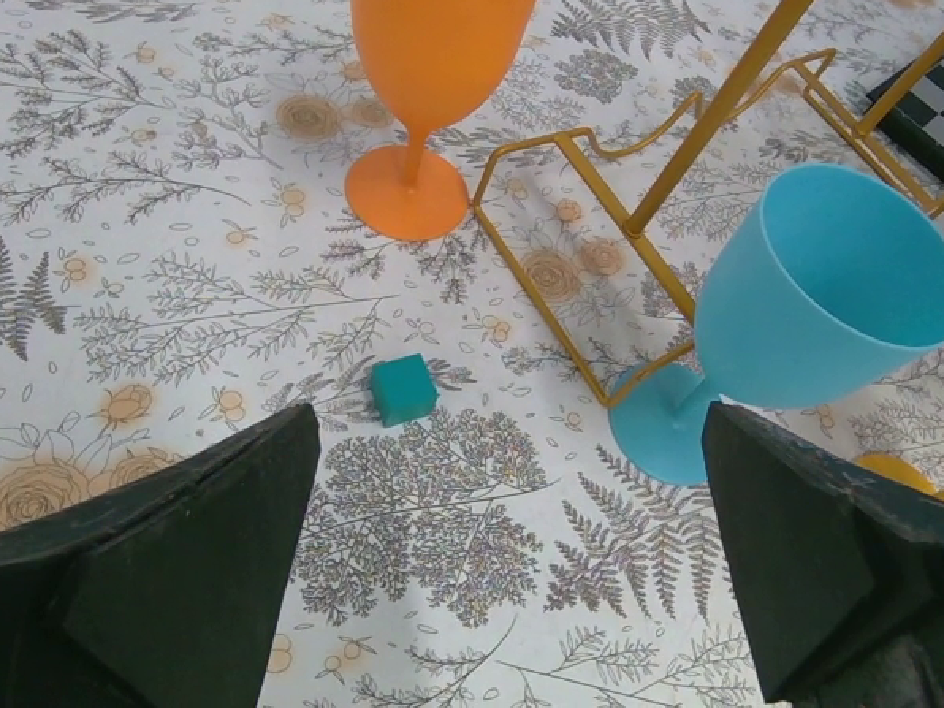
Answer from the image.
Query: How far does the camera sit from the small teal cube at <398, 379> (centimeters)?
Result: The camera is 33.1 cm from the small teal cube at <398, 379>.
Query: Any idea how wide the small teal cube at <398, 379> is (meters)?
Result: I'd put it at 0.029 m.
